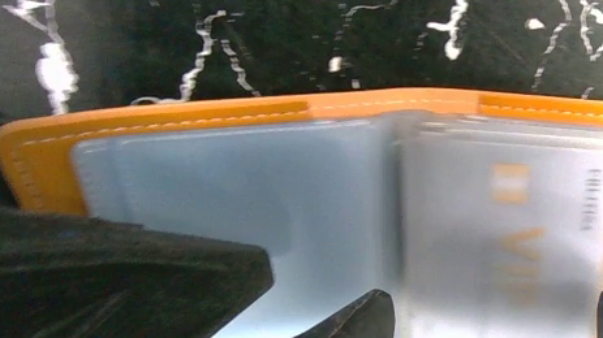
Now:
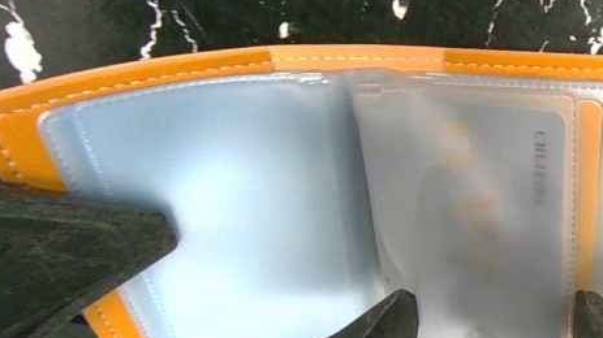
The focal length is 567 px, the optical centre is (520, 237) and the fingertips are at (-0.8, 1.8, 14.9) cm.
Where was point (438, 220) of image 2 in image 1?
[480, 251]
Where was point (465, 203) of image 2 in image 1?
[509, 235]
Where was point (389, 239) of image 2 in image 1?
[422, 268]
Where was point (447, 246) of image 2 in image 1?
[487, 273]
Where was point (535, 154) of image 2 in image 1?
[588, 188]
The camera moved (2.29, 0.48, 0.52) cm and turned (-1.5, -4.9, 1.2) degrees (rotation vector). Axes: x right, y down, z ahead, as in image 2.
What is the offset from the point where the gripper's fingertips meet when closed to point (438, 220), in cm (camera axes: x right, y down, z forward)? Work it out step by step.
In image 1: (480, 251)
Lens distortion: small
With the camera's turn undone = (480, 251) rotated by (1.5, 4.9, -1.2) degrees = (529, 236)
Disparity in x = 529 - 438 = 91 px
Pixels from centre = 529 - 520 = 9 px
Depth = (focal length × move right - pixels from centre × move ahead) / disparity = (567 × 2.29 - 9 × 0.52) / 91 = (1298.43 - 4.68) / 91 = 1293.75 / 91 = 14.2 cm
Right of the camera = (x - centre x) × depth / focal length = (438 - 520) × 14.2 / 567 = -2.1 cm
Down from the camera = (y - centre y) × depth / focal length = (220 - 237) × 14.2 / 567 = -0.4 cm
Offset = (right, down, depth) - fingertips = (-2.1, -0.4, 14.2) - (-0.8, 1.8, 14.9) = (-1.3, -2.2, -0.7) cm
If I closed now, would that point be between the fingertips? no
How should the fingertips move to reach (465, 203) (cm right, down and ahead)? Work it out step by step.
In image 1: (509, 235)
Lens distortion: small
With the camera's turn undone = (509, 235) rotated by (1.5, 4.9, -1.2) degrees = (557, 220)
Disparity in x = 557 - 465 = 92 px
Pixels from centre = 557 - 520 = 37 px
Depth = (focal length × move right - pixels from centre × move ahead) / disparity = (567 × 2.29 - 37 × 0.52) / 92 = (1298.43 - 19.24) / 92 = 1279.19 / 92 = 13.9 cm
Right of the camera = (x - centre x) × depth / focal length = (465 - 520) × 13.9 / 567 = -1.3 cm
Down from the camera = (y - centre y) × depth / focal length = (203 - 237) × 13.9 / 567 = -0.8 cm
Offset = (right, down, depth) - fingertips = (-1.3, -0.8, 13.9) - (-0.8, 1.8, 14.9) = (-0.5, -2.6, -1.0) cm
If I closed now, would that point be between the fingertips? no
